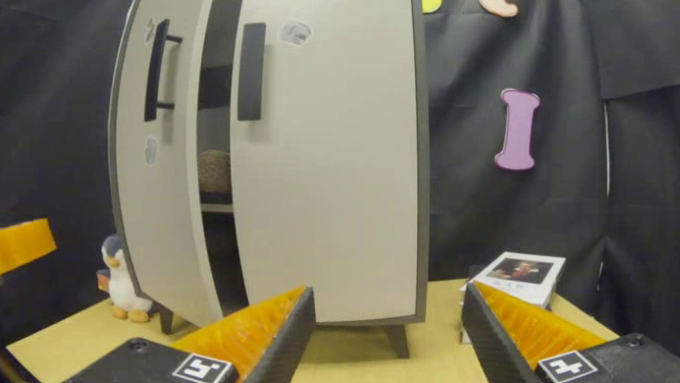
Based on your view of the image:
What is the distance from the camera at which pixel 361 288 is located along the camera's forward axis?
1.437 feet

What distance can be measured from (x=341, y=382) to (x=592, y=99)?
1.188 metres

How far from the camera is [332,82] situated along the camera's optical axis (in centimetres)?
39.6

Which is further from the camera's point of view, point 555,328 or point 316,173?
point 316,173

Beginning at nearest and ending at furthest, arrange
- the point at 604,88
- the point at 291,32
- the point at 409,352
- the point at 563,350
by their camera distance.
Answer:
the point at 563,350 < the point at 291,32 < the point at 409,352 < the point at 604,88

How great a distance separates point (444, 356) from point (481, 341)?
44.2 centimetres

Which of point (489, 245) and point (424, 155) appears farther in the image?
point (489, 245)

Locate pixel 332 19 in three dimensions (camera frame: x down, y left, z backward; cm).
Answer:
(-27.2, 1.9, -38.1)

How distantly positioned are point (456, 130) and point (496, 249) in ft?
1.609

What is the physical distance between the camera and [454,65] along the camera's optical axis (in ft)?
2.949

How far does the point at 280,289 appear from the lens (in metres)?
0.435

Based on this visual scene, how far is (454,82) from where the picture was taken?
2.979 feet

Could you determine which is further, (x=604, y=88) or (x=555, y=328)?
(x=604, y=88)

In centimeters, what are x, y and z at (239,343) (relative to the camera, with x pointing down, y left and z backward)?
(6.5, 4.0, -10.2)

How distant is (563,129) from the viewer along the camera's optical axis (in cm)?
85.2

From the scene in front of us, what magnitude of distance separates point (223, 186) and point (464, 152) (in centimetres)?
77.3

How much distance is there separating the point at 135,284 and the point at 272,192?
359 millimetres

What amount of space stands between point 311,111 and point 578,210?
102.3cm

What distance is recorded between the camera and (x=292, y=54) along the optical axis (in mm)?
385

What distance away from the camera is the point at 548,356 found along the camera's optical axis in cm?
7.4

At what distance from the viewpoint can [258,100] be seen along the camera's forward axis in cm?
37.9

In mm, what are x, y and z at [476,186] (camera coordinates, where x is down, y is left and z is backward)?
(-15, -441, -953)

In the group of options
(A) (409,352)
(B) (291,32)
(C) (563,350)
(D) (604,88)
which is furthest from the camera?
(D) (604,88)
